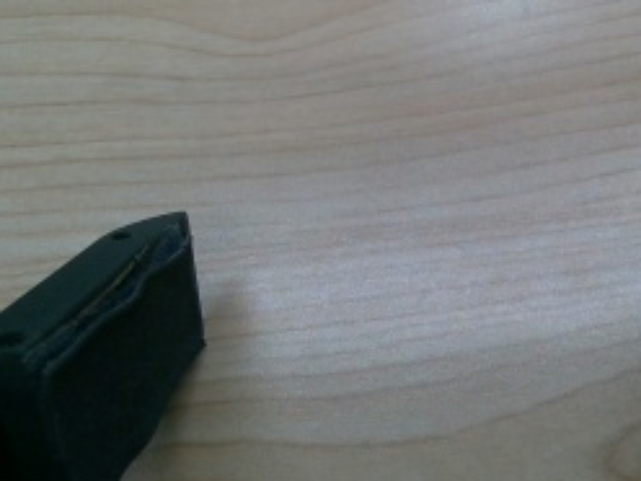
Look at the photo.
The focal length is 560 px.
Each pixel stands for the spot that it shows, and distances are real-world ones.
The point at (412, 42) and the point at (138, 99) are 6 centimeters apart.
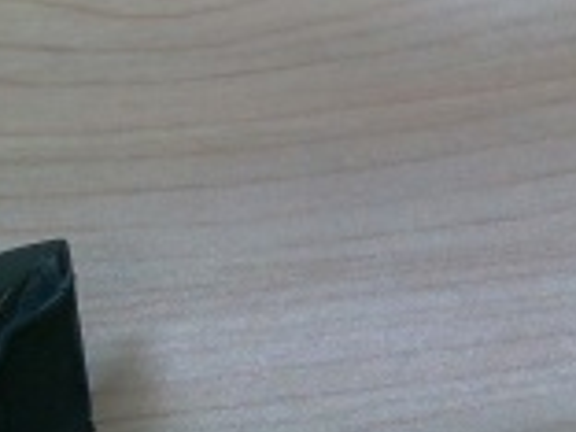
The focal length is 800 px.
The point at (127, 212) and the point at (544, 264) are 6 centimeters apart.
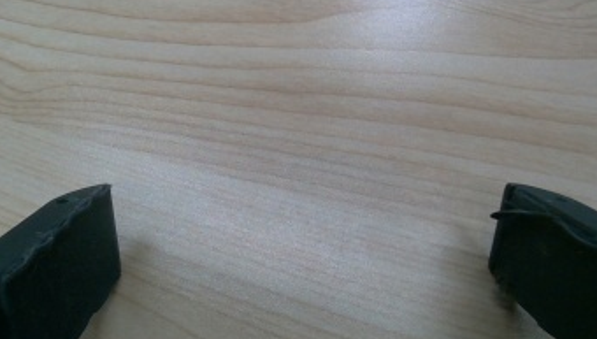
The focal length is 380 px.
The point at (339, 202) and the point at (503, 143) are 5 centimeters apart.
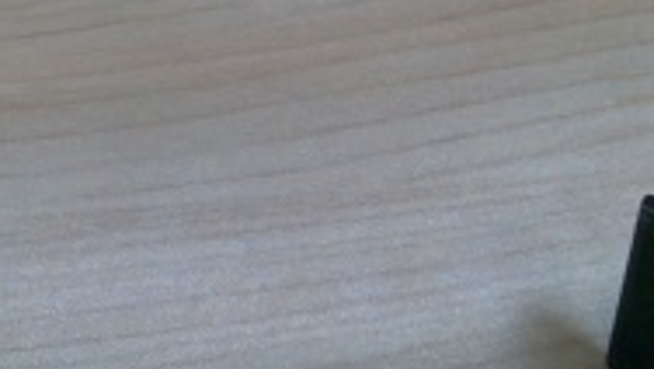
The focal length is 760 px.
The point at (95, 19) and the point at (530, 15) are 7 centimeters apart.
